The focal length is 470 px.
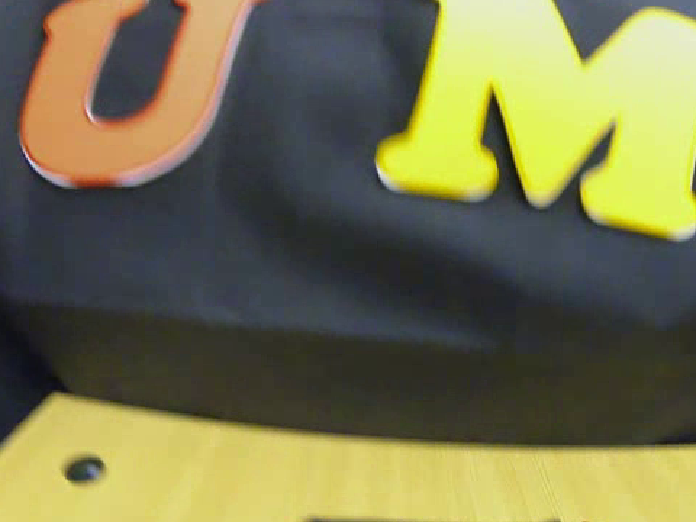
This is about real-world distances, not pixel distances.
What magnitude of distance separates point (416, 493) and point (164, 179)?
0.479 m

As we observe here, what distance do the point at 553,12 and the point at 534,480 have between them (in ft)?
2.001

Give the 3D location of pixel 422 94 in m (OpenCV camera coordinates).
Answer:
(0.060, -0.180, 0.412)

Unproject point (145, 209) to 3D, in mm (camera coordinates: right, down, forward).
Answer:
(-218, -70, 465)

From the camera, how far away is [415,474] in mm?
494

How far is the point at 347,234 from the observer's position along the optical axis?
0.450 meters

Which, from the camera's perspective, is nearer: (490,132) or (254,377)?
(490,132)

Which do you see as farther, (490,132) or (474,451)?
(474,451)

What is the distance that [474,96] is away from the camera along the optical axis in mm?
405

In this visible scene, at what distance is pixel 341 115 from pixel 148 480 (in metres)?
0.489

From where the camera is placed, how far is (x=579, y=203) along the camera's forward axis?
0.412 meters

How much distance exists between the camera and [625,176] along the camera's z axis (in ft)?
1.298

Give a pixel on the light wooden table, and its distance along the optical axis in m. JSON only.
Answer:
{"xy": [193, 495], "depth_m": 0.442}

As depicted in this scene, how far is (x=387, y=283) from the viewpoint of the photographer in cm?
45.8

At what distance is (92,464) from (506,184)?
0.595 meters

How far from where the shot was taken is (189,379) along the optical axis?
1.733ft

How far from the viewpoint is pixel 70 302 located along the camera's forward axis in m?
0.496
